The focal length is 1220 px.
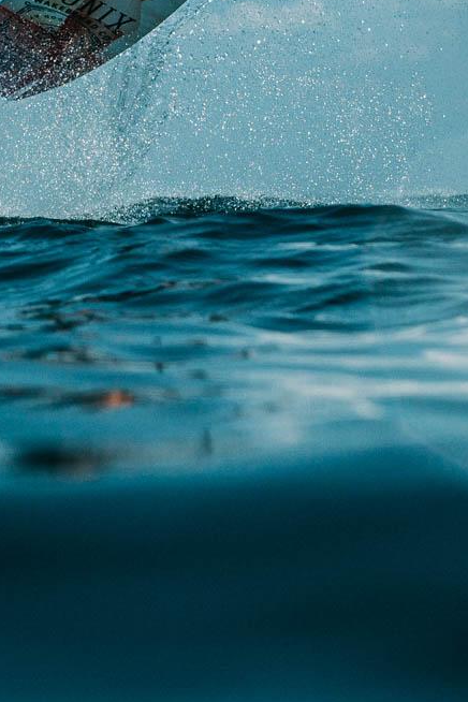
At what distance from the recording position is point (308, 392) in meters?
3.22

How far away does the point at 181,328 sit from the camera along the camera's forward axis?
434 cm

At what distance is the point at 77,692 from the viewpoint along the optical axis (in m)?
1.63

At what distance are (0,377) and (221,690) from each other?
2087 millimetres

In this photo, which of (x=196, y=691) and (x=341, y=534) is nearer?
(x=196, y=691)

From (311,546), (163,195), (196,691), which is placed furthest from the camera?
(163,195)

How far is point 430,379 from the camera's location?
3317 millimetres

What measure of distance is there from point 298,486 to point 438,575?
48 centimetres

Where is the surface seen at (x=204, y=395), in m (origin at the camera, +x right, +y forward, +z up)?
(-0.08, 3.23, -0.11)

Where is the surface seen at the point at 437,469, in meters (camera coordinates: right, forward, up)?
(0.40, 2.46, -0.23)

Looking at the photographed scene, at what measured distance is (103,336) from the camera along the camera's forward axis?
4248 millimetres

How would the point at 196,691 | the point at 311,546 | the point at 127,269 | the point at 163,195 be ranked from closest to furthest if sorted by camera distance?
the point at 196,691 → the point at 311,546 → the point at 127,269 → the point at 163,195

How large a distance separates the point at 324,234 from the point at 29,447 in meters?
4.51

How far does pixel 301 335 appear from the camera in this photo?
414 cm

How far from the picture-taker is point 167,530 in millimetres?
2174

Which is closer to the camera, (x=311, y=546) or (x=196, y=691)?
(x=196, y=691)

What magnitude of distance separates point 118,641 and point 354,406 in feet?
4.46

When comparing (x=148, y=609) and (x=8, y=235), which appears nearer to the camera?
(x=148, y=609)

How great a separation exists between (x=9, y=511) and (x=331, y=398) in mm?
1079

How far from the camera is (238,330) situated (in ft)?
14.0

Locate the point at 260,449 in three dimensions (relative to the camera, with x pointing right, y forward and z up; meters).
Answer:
(0.06, 2.65, -0.20)

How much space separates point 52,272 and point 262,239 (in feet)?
4.68

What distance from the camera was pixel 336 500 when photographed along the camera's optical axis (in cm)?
230
